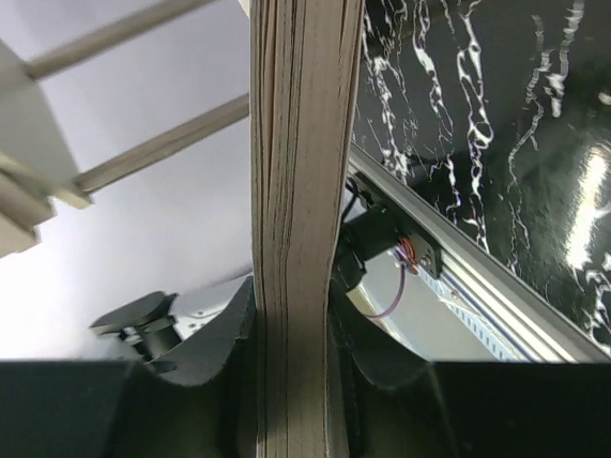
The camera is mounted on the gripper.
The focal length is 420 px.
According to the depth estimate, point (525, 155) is 11.5 inches from the camera.
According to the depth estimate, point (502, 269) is 15.6 inches from the camera.
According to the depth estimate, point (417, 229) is 20.8 inches from the camera.
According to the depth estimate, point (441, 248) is 19.9 inches from the camera.
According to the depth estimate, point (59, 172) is 16.3 inches from the camera.
